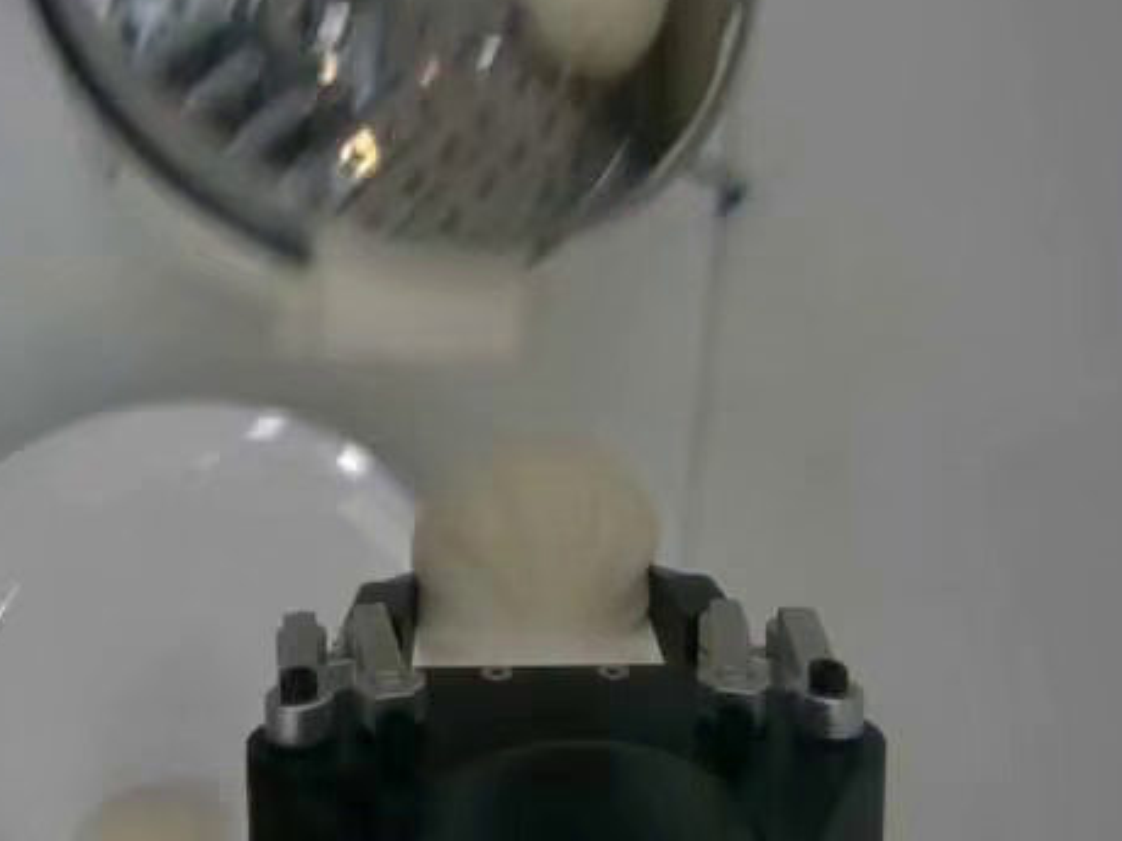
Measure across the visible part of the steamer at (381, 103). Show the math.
Physical size: about 24.8 cm
Endpoints: (91, 103), (720, 103)
Apparent size = 720 - 91 = 629 px
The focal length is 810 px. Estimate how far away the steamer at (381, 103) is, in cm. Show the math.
Depth = focal length * physical size / apparent size = 810 * 24.8 / 629 = 31.9 cm
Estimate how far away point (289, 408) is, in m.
0.472
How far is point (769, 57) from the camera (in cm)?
63.3
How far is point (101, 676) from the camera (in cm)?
42.0
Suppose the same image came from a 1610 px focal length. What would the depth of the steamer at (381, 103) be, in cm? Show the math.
Depth = focal length * physical size / apparent size = 1610 * 24.8 / 629 = 63.5 cm
